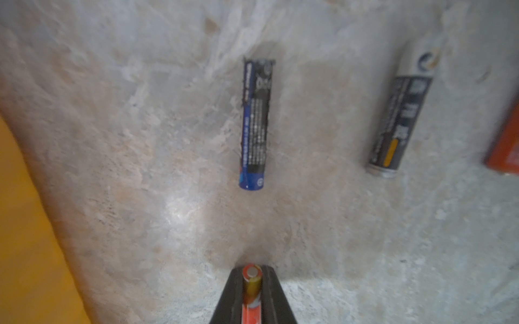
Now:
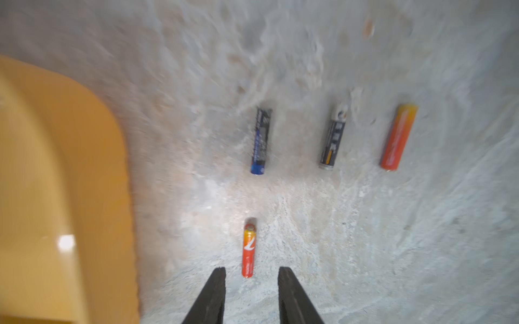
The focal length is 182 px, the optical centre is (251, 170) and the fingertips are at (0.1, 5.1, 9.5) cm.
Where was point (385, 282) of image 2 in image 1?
out of view
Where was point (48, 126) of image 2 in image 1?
out of view
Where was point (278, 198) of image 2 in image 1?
[291, 225]
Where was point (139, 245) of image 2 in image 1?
[85, 292]
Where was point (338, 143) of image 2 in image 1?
[412, 124]
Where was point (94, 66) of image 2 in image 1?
out of view
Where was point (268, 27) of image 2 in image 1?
out of view
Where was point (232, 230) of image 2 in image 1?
[218, 272]
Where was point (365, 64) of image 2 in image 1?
out of view
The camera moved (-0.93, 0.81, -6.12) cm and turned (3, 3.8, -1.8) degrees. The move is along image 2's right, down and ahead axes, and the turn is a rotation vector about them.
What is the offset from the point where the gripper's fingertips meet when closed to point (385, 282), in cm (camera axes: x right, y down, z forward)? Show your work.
In image 1: out of view, so can't triangulate
Estimated depth ≈ 17.7 cm
Right of the camera ≈ 13.1 cm
Down from the camera ≈ 10.1 cm
From the fingertips = (right, down, depth) - fingertips = (13.1, 10.1, 17.7) - (0.1, 5.1, 9.5) = (13.0, 5.0, 8.2) cm
If I closed now, would that point be between the fingertips? no
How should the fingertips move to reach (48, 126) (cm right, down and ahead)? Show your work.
In image 1: out of view, so can't triangulate
Estimated depth ≈ 8.0 cm
Right of the camera = (x - centre x) * depth / focal length = (48 - 251) * 8.0 / 182 = -8.9 cm
Down from the camera = (y - centre y) * depth / focal length = (126 - 170) * 8.0 / 182 = -1.9 cm
From the fingertips = (right, down, depth) - fingertips = (-8.9, -1.9, 8.0) - (0.1, 5.1, 9.5) = (-9.0, -7.0, -1.5) cm
If I closed now, would that point be between the fingertips? no
